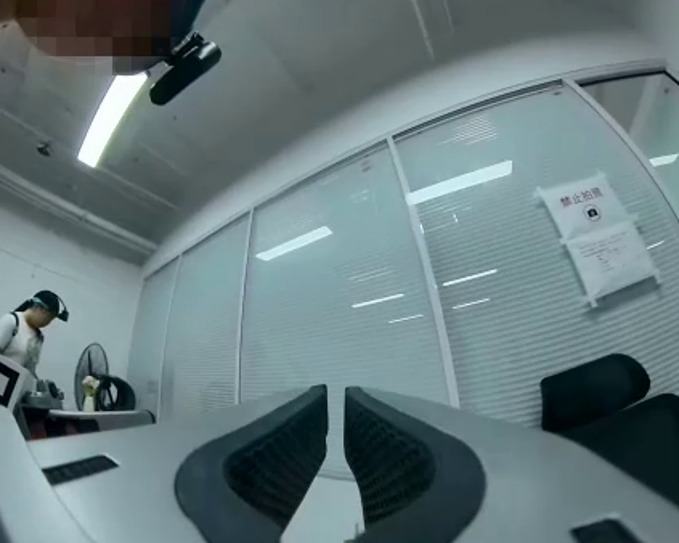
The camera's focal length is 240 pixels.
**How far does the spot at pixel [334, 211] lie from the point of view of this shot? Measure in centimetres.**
approximately 140.0 cm

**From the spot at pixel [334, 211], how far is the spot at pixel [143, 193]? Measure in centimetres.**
approximately 332.4 cm

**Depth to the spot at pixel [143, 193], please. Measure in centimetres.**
approximately 288.9 cm

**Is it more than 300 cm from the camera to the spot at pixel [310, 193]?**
no

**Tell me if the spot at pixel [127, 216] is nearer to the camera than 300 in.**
yes

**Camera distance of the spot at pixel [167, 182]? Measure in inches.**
approximately 118.2 in

